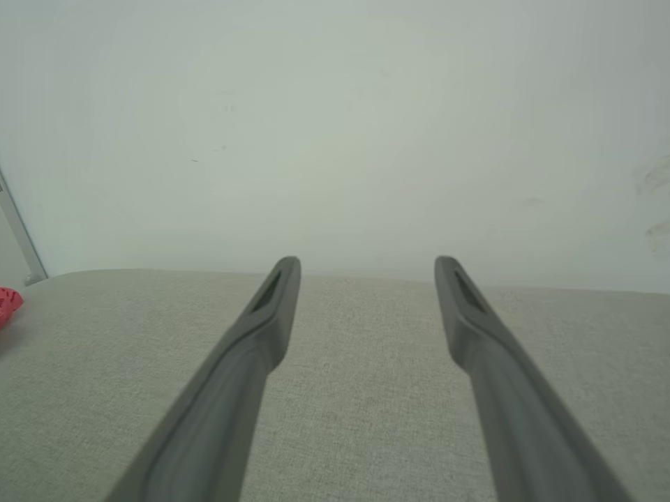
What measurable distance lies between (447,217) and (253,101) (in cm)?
41.6

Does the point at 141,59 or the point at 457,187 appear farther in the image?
the point at 141,59

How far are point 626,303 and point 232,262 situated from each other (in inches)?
28.11

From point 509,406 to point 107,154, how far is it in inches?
36.64

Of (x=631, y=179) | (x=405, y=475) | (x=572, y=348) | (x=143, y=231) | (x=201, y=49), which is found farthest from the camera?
(x=143, y=231)

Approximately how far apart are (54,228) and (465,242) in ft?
3.364

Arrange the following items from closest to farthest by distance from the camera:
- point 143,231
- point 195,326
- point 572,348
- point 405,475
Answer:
point 405,475 < point 572,348 < point 195,326 < point 143,231

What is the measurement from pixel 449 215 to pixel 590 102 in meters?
0.274

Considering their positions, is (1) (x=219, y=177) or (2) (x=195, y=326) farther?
(1) (x=219, y=177)

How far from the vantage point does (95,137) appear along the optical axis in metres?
0.777

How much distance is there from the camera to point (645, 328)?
0.321 metres

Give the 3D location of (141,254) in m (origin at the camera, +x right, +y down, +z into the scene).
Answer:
(-0.471, 0.007, 0.870)

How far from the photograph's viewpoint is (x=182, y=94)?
0.675 m

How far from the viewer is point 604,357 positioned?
11.32 inches

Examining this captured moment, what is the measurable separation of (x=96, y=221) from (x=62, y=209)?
0.352 ft

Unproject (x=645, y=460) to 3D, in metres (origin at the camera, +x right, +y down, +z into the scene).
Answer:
(0.206, 0.140, 0.201)

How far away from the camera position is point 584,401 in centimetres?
24.8

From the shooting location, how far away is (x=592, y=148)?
1.631 ft

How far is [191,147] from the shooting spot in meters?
0.713

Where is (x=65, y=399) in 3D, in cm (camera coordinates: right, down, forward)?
(-24.4, 13.4, 32.1)

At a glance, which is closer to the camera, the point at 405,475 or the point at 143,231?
the point at 405,475

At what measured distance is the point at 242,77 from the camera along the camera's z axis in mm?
627

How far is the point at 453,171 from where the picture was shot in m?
0.576
